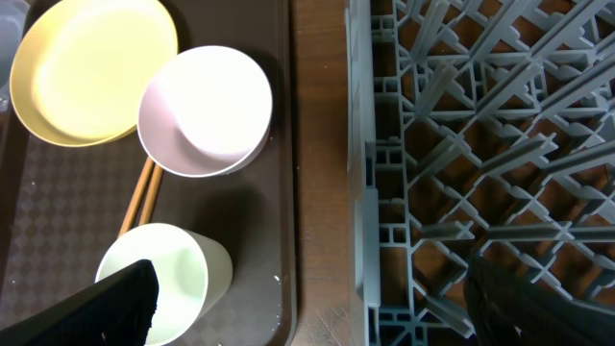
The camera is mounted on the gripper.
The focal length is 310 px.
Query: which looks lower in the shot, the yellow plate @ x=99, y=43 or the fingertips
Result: the fingertips
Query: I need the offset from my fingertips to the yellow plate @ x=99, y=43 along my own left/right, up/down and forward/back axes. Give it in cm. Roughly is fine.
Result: 23 to the left, 6 up, 30 forward
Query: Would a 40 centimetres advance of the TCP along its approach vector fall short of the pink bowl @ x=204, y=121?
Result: no
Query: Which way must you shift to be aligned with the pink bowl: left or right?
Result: left
